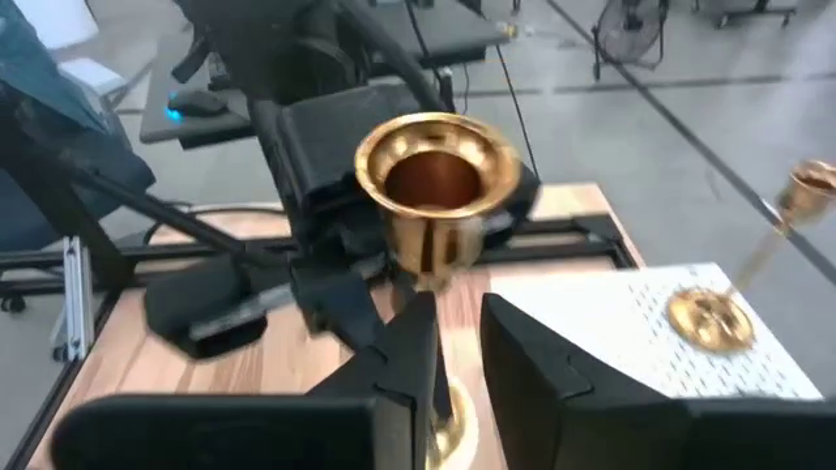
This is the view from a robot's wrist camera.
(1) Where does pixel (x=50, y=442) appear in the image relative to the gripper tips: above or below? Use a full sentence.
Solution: In the image, pixel (x=50, y=442) is below the gripper tips.
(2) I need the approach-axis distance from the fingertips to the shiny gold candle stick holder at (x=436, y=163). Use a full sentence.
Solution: For the fingertips to be even with the shiny gold candle stick holder at (x=436, y=163), the arm must advance 1.7 cm.
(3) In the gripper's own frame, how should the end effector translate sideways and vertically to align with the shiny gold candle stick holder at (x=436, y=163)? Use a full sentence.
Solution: The gripper should go 0.6 cm to the left and 3.4 cm up.
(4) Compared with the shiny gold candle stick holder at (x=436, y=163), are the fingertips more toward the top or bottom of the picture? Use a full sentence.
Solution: The fingertips are nearer the bottom of the picture than the shiny gold candle stick holder at (x=436, y=163).
